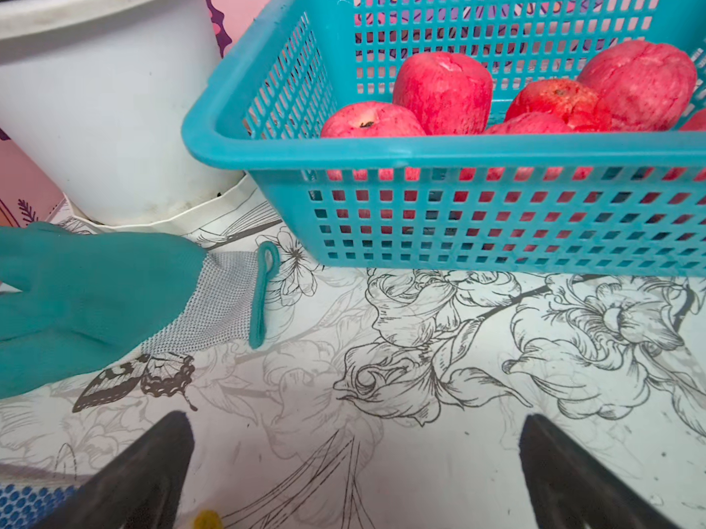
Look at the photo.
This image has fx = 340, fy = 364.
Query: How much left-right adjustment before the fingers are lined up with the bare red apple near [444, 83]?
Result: Right by 2.2 in
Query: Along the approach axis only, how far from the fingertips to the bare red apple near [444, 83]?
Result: 6.9 in
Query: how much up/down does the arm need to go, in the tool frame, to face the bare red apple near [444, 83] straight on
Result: Up by 3.0 in
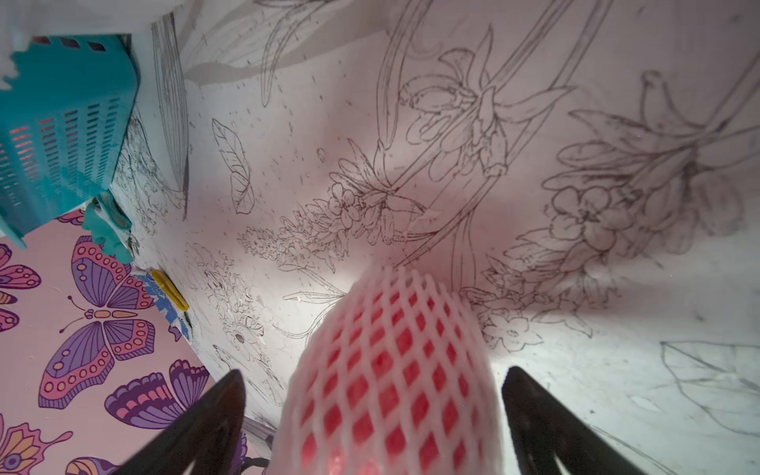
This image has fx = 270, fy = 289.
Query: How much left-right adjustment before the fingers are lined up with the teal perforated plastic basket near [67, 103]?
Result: Left by 7.8 in
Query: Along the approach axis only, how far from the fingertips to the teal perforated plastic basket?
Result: 4.8 in
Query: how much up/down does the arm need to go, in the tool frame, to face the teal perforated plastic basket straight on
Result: Up by 3.2 in
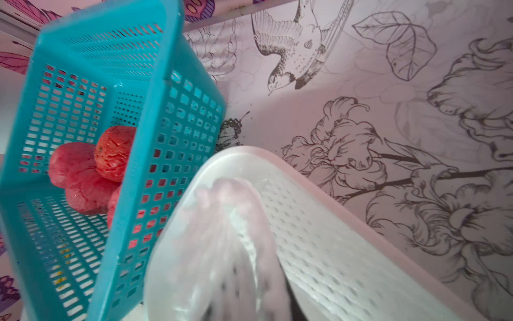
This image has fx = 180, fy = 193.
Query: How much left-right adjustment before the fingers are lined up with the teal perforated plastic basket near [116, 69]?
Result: Left by 8.5 in
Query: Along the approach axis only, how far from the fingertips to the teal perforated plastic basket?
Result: 9.7 in
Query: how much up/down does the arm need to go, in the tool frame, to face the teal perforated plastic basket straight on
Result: Up by 3.0 in
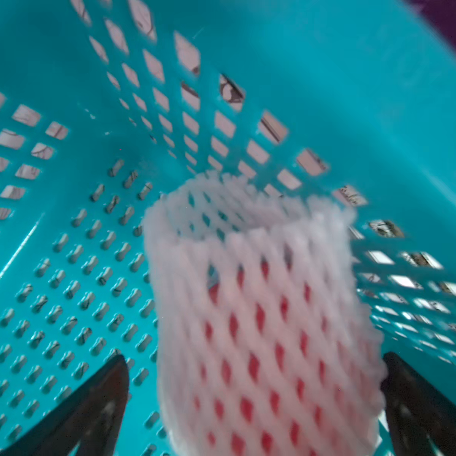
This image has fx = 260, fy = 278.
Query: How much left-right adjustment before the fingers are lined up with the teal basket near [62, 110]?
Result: Left by 3.1 in
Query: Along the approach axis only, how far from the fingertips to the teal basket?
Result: 1.9 in
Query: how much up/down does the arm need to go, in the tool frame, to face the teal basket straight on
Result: Up by 3.1 in
